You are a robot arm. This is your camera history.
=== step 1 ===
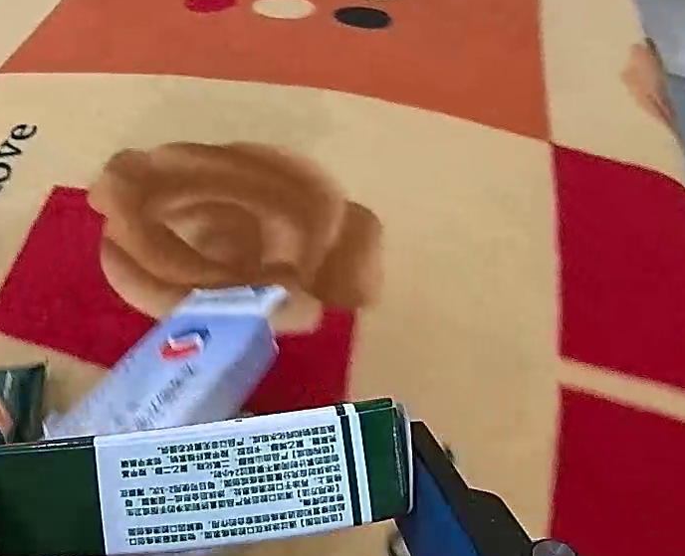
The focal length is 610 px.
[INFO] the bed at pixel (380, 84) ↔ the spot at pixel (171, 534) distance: 28.4 cm
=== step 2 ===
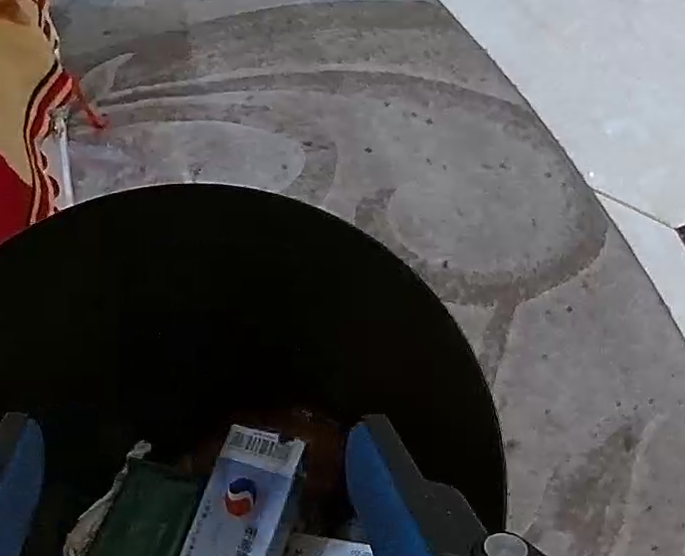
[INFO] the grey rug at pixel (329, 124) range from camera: 84.8 cm
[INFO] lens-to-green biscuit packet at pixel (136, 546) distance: 26.7 cm
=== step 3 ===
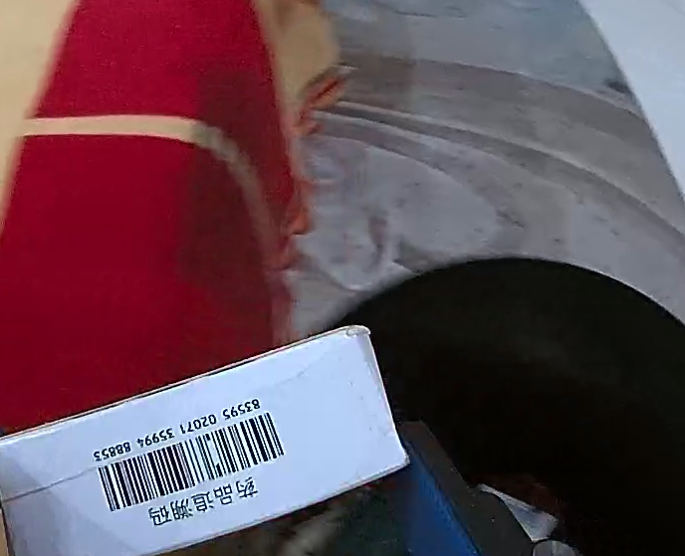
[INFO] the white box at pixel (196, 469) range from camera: 9.6 cm
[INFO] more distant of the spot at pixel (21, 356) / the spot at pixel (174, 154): The spot at pixel (174, 154)
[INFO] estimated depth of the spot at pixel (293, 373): 10.4 cm
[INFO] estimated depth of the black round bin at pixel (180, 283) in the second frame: 23.1 cm
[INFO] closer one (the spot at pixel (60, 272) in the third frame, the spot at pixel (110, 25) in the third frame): The spot at pixel (60, 272) in the third frame
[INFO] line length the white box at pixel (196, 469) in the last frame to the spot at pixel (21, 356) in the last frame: 11.2 cm
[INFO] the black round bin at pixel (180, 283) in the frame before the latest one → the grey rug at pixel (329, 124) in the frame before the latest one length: 65.5 cm
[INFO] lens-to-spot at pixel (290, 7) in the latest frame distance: 44.0 cm
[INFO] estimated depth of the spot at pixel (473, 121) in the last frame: 95.0 cm
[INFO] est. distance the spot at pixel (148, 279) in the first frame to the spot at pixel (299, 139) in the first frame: 10.4 cm
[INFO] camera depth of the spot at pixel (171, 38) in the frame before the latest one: 95.3 cm
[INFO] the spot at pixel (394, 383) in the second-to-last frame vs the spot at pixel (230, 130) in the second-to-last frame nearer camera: The spot at pixel (394, 383) in the second-to-last frame
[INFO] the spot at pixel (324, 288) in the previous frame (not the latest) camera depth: 21.7 cm
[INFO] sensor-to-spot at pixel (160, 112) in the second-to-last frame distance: 86.6 cm
